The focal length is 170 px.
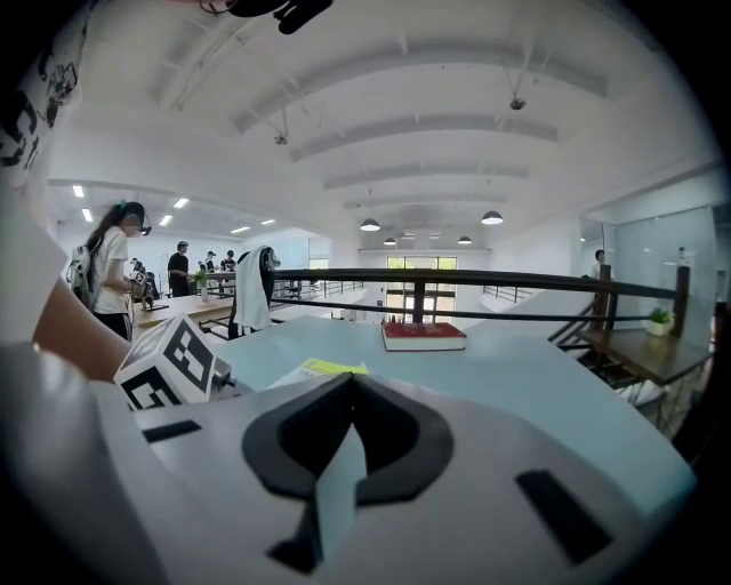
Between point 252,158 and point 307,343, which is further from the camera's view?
point 252,158

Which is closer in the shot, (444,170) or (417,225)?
(444,170)

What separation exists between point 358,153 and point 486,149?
2880 mm

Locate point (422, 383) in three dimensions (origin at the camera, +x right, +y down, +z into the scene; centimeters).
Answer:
(14.1, 20.9, 35.0)

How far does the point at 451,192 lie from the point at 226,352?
19.754 feet

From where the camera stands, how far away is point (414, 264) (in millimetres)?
6667

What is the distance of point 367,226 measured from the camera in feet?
14.13

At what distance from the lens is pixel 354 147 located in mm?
3168

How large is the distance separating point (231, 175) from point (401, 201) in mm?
4543

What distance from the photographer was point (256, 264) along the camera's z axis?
912 millimetres

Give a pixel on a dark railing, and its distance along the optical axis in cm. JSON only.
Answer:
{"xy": [480, 277], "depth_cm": 74.8}

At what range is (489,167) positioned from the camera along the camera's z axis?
3108 millimetres

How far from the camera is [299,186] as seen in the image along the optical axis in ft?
12.87

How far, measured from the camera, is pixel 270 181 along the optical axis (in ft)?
10.20

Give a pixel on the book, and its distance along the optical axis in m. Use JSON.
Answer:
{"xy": [321, 369], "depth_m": 0.413}

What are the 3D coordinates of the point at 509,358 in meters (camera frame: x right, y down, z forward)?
(0.450, 0.201, 0.400)

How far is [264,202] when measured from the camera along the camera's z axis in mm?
3087

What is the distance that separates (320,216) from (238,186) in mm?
2585

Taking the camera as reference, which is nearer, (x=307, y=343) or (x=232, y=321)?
(x=307, y=343)
